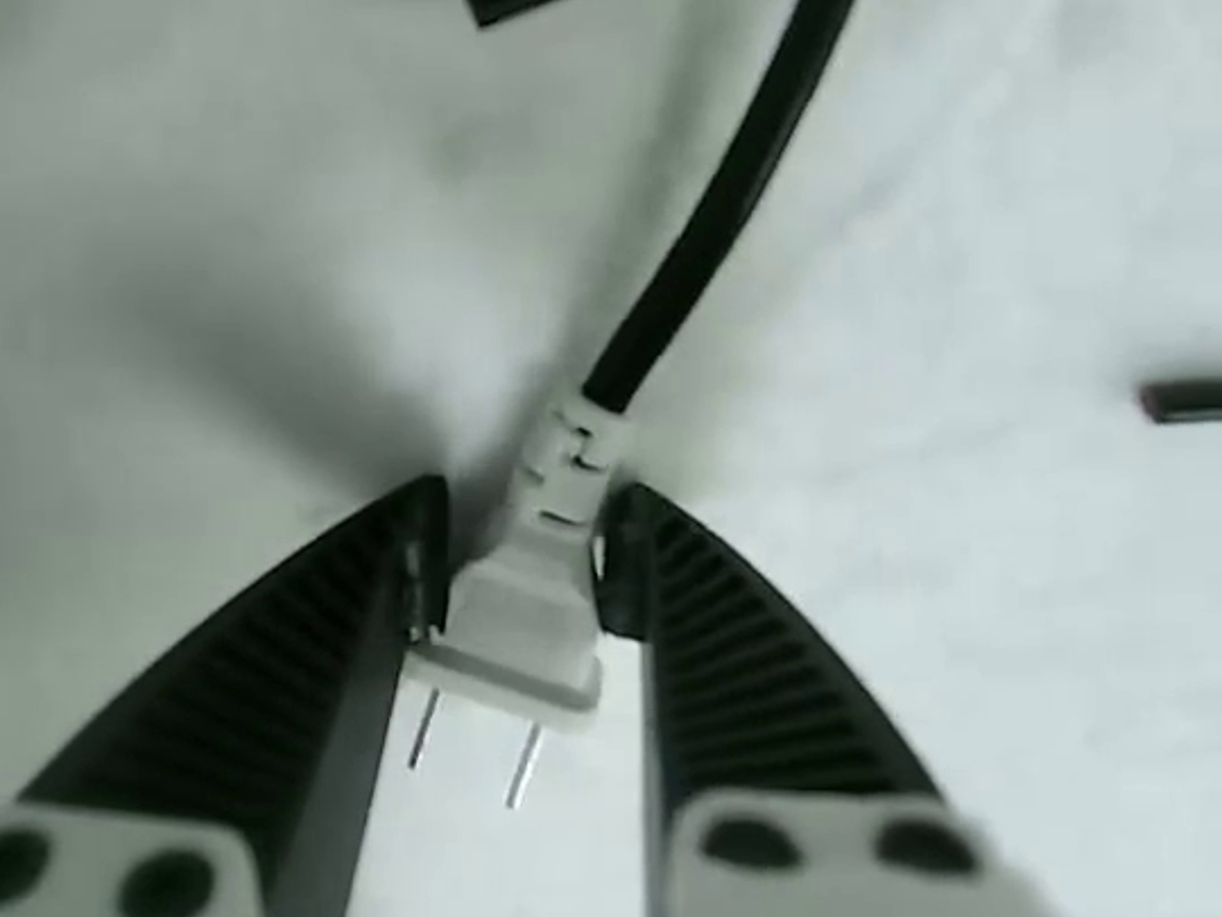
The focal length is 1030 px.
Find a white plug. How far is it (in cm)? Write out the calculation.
Location: (514, 650)
Endpoints: (491, 704), (621, 445)
Size in the image = sqrt((621 - 491)^2 + (704 - 445)^2) = 290 px
Real size ≈ 3.5 cm
Distance = focal length * real size / size in the image = 1030 * 3.5 / 290 = 12.4 cm
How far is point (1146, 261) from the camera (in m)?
0.111
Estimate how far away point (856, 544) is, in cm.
13.3
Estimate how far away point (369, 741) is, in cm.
10.9
